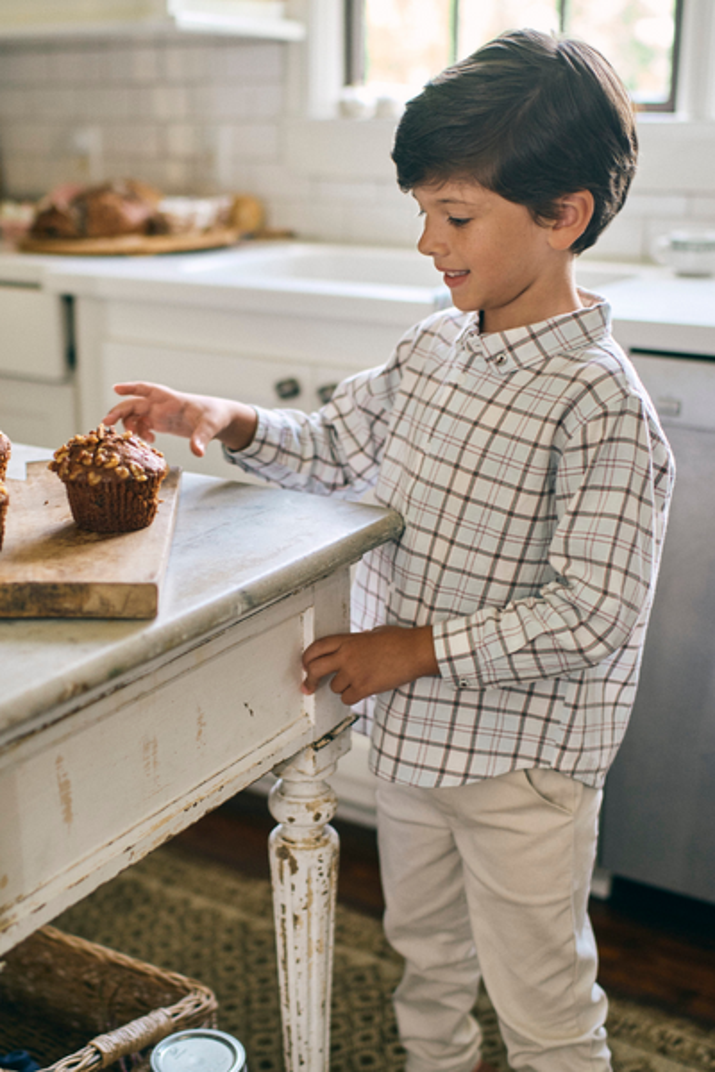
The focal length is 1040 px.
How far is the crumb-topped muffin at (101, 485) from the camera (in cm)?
76.4
